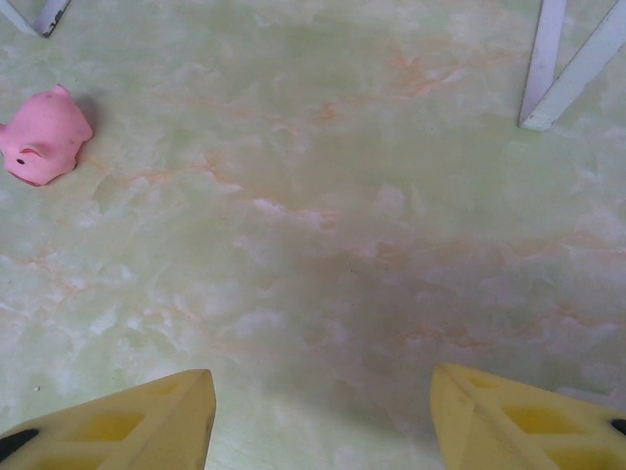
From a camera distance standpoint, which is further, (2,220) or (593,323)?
(2,220)

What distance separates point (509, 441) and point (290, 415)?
0.116 m

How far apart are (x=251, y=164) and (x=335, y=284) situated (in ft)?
0.240

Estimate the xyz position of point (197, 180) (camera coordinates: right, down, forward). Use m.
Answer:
(-0.060, -0.028, 0.192)

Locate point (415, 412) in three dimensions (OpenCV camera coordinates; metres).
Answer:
(0.041, 0.072, 0.155)

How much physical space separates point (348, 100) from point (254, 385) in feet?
0.478

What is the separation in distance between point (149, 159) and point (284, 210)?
0.078 metres

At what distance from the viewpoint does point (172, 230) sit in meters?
0.185

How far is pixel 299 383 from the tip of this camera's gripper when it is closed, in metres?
0.074

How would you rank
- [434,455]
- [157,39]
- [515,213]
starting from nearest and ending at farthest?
[434,455] < [515,213] < [157,39]

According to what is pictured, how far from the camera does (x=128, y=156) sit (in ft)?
0.653

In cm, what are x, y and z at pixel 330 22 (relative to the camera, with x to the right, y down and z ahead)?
(0.8, -12.1, 21.4)

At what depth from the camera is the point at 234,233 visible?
182mm

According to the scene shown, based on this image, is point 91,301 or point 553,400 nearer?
point 553,400

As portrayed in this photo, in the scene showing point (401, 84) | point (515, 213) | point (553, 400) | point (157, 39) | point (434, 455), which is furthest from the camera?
point (157, 39)

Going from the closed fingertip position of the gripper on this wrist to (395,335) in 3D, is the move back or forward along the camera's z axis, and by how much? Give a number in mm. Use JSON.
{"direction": "forward", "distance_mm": 71}

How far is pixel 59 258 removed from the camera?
185 millimetres

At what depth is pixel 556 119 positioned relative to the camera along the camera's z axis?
0.187 m

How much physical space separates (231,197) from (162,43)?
0.353 ft

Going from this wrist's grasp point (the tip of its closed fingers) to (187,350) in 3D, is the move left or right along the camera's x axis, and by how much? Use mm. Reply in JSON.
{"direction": "left", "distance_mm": 59}

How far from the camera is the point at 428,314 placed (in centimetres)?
16.5

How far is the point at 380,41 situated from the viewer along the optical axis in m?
0.208

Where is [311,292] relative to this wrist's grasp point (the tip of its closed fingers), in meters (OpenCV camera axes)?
(-0.004, -0.011, 0.079)

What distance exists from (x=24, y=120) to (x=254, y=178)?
111 millimetres

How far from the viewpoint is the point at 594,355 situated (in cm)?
15.6

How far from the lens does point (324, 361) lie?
163 mm

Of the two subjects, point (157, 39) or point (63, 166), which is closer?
point (63, 166)
